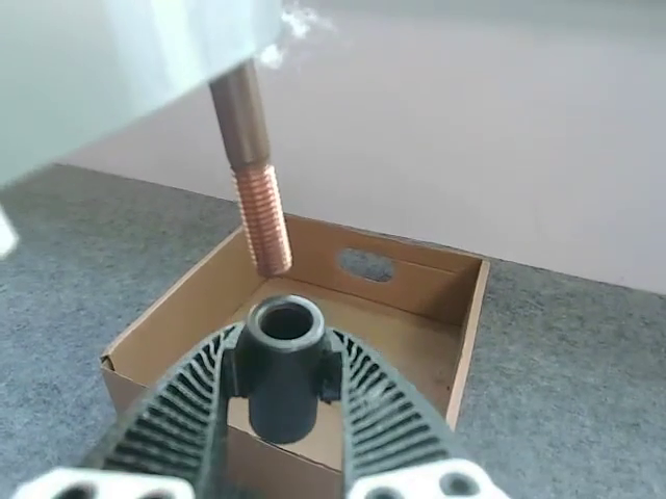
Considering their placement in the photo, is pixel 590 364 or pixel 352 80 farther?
pixel 352 80

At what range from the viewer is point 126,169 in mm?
581

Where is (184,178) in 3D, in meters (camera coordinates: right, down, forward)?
(-0.163, -0.074, 0.551)

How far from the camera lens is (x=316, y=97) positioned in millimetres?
439

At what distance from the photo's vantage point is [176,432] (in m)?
0.085

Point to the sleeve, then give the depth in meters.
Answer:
(281, 353), 0.104 meters

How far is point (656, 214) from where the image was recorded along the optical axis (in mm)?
374

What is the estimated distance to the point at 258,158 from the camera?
0.102m

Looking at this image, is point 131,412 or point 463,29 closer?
point 131,412

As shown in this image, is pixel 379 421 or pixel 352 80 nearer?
pixel 379 421

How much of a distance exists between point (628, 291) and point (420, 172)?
206mm

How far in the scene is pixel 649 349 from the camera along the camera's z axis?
35.4cm

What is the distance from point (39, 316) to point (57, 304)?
0.017m

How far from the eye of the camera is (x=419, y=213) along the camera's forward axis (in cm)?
45.9

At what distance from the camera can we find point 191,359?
10.6 centimetres

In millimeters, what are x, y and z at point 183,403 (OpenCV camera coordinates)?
(-28, 32, 92)

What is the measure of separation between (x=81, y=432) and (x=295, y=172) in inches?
11.76

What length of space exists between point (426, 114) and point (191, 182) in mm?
283
